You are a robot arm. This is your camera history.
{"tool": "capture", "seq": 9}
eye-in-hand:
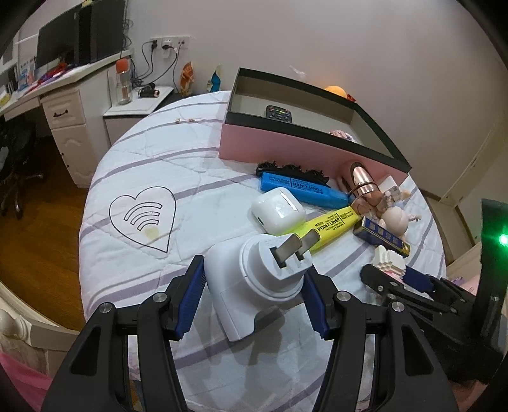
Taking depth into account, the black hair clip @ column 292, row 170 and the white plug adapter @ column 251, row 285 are 0.16 metres apart.
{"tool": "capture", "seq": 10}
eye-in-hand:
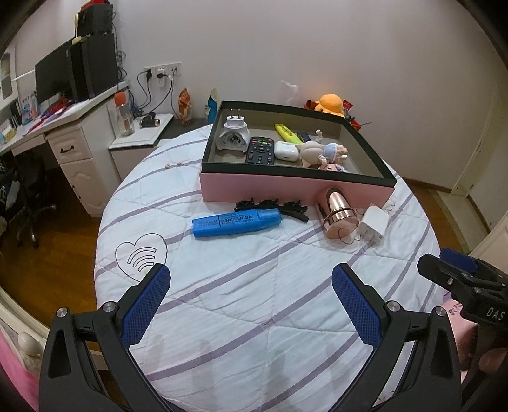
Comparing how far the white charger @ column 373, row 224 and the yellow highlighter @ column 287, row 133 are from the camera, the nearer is the white charger.
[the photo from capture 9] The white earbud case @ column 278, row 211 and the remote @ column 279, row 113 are 0.20 metres apart.
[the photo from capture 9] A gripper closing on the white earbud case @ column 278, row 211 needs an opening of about 0.04 metres.
